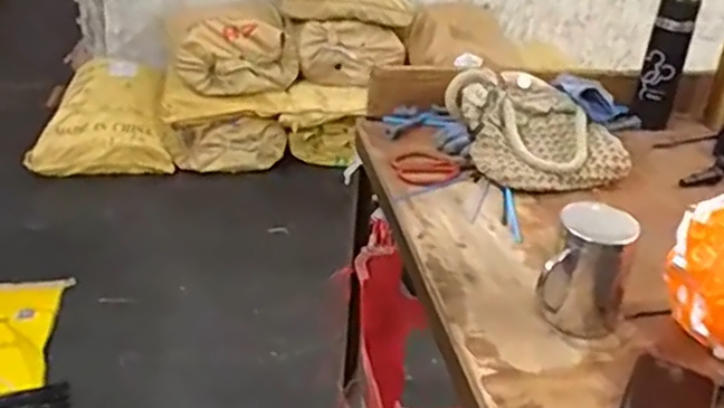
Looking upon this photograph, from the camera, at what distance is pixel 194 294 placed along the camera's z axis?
6.078 feet

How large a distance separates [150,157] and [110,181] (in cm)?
14.5

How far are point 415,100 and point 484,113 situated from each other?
19.7 centimetres

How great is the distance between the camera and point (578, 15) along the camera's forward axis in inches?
102.54

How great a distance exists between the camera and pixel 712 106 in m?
1.242

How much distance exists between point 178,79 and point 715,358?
1.829 metres

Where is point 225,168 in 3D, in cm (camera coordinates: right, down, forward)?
(-44.8, -12.0, 238.8)

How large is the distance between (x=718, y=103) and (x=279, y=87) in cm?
138.1

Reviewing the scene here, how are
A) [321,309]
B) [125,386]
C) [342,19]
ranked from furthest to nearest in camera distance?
1. [342,19]
2. [321,309]
3. [125,386]

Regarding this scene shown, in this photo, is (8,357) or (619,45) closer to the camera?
(8,357)

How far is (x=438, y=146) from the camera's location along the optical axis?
109.9 centimetres

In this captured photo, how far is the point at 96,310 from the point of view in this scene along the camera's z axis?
69.45 inches

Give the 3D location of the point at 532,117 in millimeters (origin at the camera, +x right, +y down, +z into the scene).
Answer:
(254, -130, 1096)

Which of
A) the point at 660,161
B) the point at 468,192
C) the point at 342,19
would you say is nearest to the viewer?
the point at 468,192

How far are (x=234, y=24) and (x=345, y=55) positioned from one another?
1.176ft

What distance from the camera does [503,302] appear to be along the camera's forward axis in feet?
2.671

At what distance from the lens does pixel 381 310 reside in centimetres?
124.3

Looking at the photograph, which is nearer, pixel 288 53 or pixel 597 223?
pixel 597 223

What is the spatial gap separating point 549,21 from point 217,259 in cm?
146.2

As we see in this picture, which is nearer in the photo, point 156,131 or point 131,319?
point 131,319

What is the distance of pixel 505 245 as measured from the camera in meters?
0.911

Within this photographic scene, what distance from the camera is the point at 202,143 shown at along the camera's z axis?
92.11 inches

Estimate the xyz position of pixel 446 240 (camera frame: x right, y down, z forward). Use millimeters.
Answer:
(102, 43, 905)
